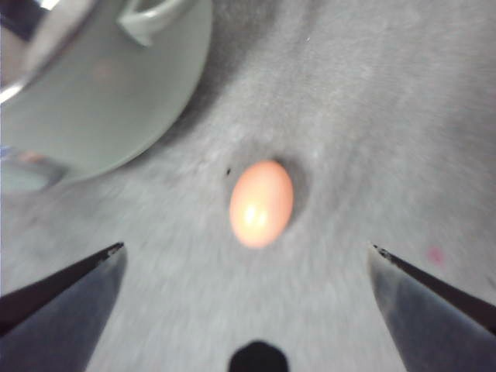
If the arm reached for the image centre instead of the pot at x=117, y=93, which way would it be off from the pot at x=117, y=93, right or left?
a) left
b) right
b) right
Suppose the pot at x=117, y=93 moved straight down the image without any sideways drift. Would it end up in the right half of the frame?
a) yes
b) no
b) no
